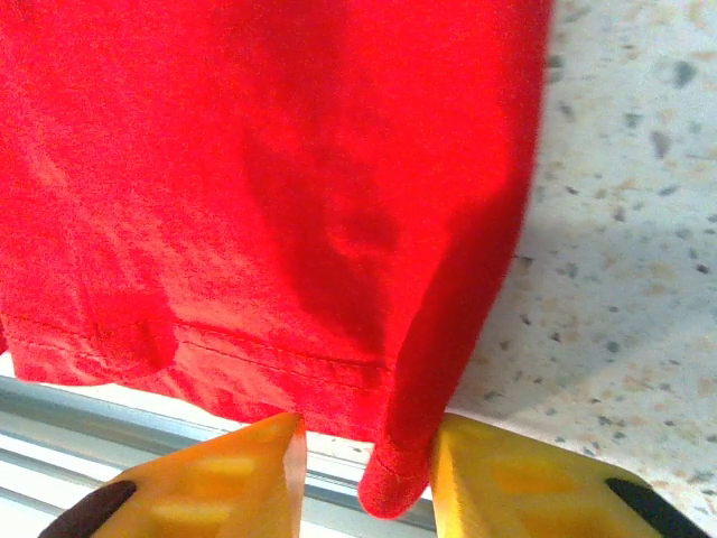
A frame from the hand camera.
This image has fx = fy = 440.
The range from the camera to point column 134, row 259 is 0.098 metres.
In the depth comparison of point column 263, row 370 and point column 381, row 74, the closer one is point column 381, row 74.
Point column 640, row 303 lies at roughly 0.079 metres from the camera.
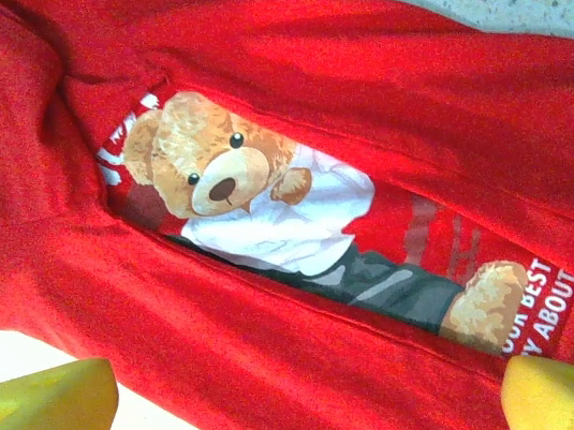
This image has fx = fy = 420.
The range from the camera to point column 263, row 201 is 0.248 metres.
In the depth comparison of point column 52, row 82 and point column 560, row 288, the closer one is point column 560, row 288.
Point column 112, row 298 lies at roughly 0.272 metres from the camera.
